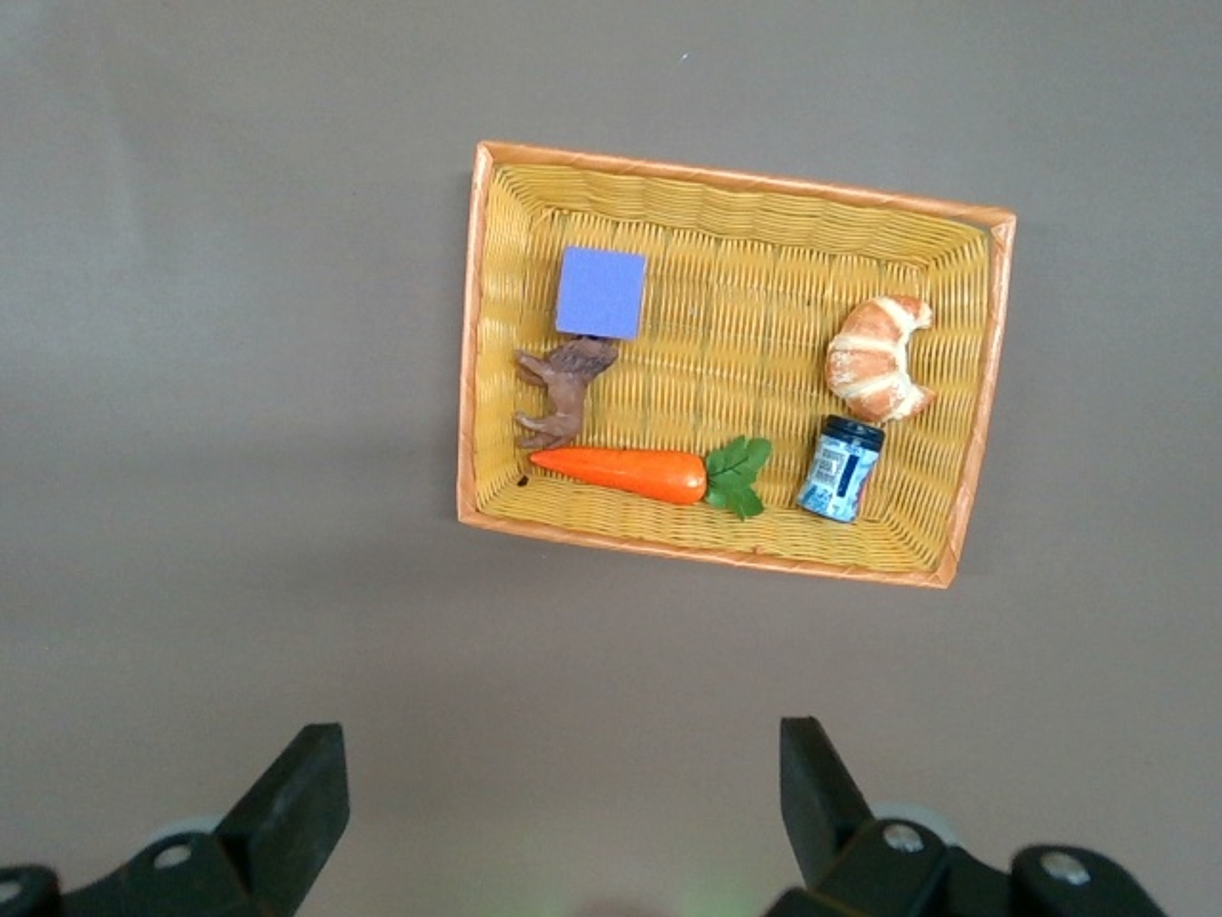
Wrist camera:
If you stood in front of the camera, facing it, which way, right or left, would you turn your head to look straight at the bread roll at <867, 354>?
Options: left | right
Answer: left
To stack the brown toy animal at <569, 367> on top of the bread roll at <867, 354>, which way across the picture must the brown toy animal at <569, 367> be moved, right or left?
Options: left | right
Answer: right
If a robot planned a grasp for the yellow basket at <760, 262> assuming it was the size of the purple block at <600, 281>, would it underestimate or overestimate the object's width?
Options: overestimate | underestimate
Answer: underestimate
